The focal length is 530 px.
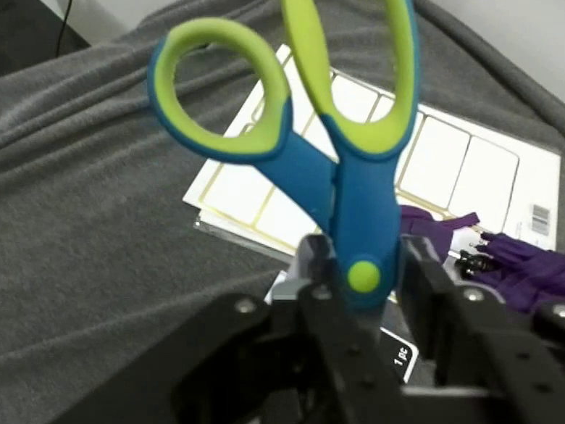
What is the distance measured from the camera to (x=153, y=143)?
0.48m

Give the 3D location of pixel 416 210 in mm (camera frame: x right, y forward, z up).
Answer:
(114, 453, 1)

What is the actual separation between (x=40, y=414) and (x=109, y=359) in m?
0.06

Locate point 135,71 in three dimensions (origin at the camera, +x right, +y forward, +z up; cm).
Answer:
(-14.1, 50.6, 13.4)

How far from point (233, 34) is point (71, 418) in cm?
11.3

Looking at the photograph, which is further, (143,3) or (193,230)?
(143,3)

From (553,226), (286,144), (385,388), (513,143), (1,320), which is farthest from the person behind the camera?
(513,143)

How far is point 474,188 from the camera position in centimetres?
52.7

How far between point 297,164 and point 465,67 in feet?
1.71

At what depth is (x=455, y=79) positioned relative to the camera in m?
0.60

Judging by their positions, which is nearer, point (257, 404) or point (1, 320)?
point (257, 404)

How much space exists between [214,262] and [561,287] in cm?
27.7

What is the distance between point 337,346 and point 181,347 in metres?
0.03

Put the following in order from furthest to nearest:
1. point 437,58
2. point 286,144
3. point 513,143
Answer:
point 437,58 → point 513,143 → point 286,144

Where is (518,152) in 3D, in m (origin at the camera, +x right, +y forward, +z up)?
(0.249, 0.566, 0.063)

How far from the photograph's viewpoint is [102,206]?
1.440ft

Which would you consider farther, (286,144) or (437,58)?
(437,58)

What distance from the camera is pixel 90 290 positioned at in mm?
403

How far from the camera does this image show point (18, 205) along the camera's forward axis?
426 mm

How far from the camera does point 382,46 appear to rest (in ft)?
1.99

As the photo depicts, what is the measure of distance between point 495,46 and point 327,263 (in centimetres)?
58.1

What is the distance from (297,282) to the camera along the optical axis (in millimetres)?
137

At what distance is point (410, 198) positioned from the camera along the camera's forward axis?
505 millimetres
